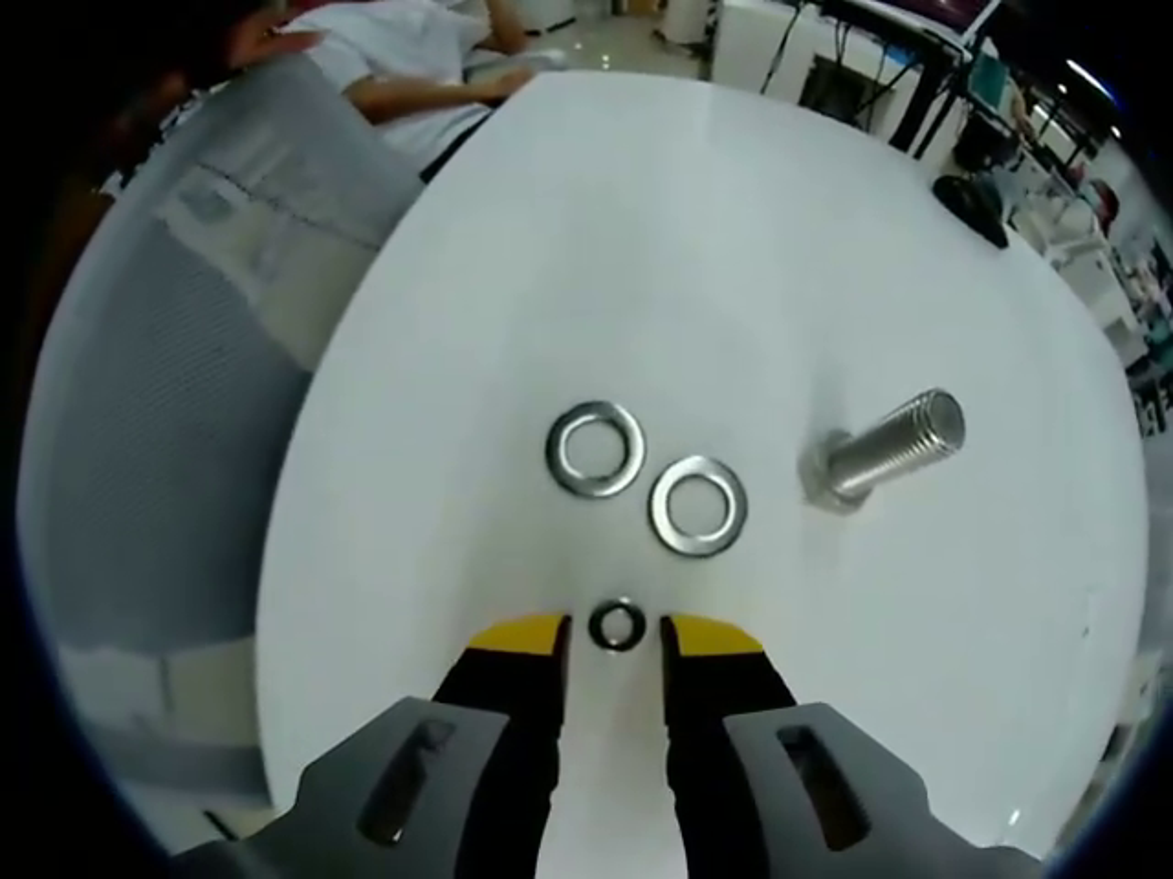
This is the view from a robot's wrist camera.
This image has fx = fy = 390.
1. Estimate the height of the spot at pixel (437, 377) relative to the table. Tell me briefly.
The spot at pixel (437, 377) is 0 mm above the table.
